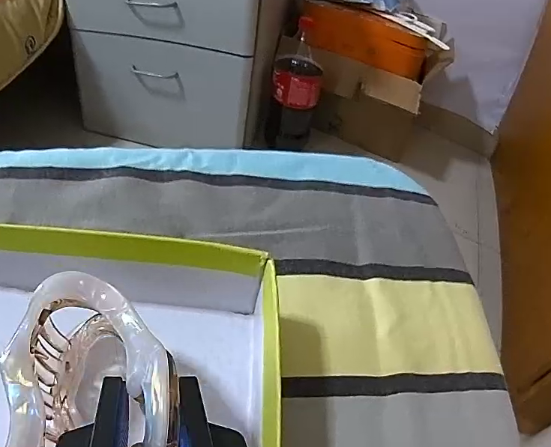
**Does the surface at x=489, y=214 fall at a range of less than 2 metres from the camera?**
Yes

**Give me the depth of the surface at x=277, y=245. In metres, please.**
Approximately 0.199 metres

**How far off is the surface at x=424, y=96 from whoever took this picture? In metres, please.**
Approximately 1.226 metres

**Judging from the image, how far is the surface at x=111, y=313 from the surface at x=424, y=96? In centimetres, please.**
Approximately 126.5 centimetres

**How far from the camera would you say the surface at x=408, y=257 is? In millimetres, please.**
Approximately 209 millimetres

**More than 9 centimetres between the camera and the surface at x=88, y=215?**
Yes

